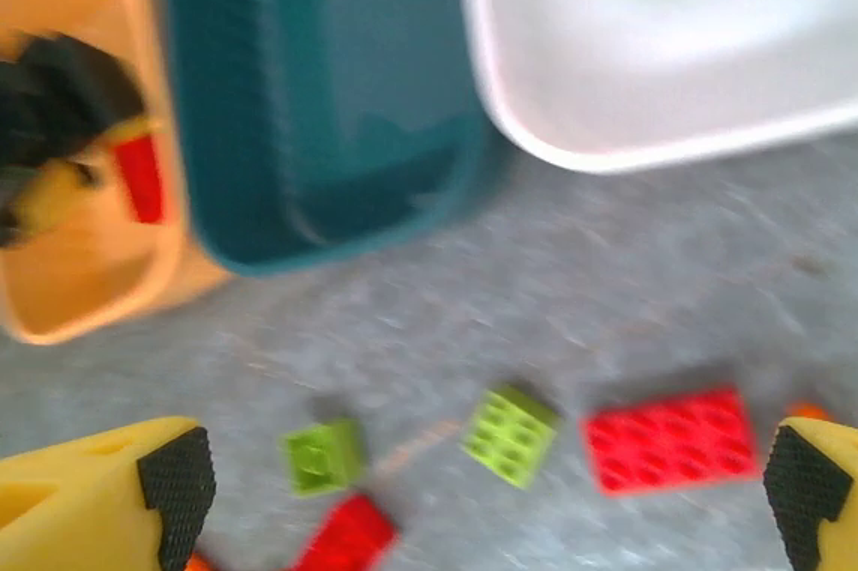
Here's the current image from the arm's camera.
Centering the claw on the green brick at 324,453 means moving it 83 mm to the left and 162 mm down.
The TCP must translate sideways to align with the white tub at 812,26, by 131 mm to the right.
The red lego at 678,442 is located 164 mm from the end effector's fingertips.
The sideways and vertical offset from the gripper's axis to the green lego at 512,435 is 11 mm to the right and 124 mm down.
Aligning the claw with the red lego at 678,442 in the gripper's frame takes 75 mm to the right and 105 mm down.
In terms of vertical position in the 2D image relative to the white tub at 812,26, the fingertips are further down.
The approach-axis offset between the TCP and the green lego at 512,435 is 123 mm.
